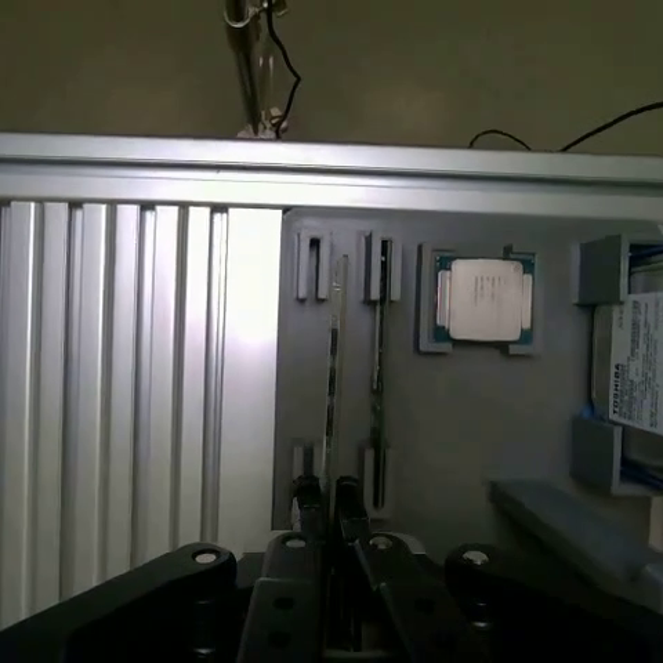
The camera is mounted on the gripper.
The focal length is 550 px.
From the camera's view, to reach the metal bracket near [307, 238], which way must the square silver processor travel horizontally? Left.
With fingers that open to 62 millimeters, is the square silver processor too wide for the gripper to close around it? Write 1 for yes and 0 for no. 0
